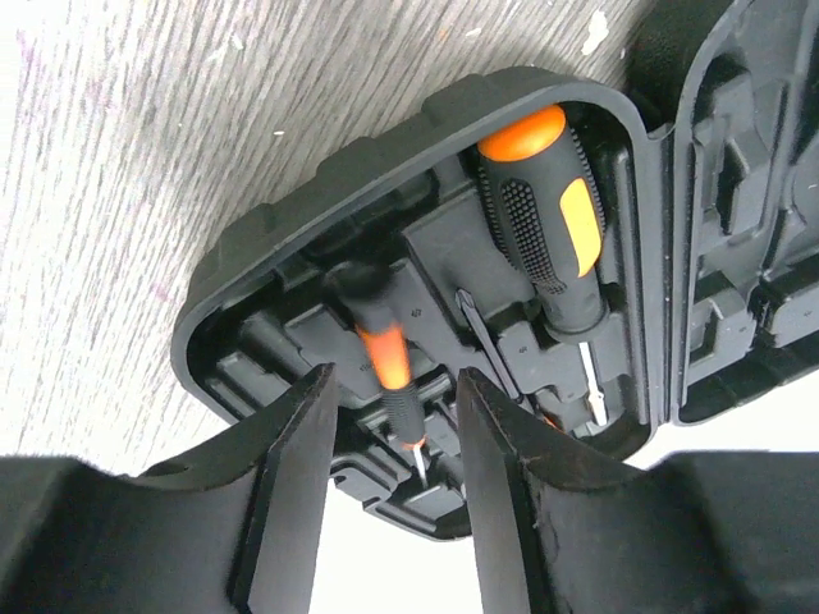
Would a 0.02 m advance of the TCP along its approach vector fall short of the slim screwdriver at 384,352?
no
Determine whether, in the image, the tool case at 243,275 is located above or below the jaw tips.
above
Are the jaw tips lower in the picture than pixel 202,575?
no
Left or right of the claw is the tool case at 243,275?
left
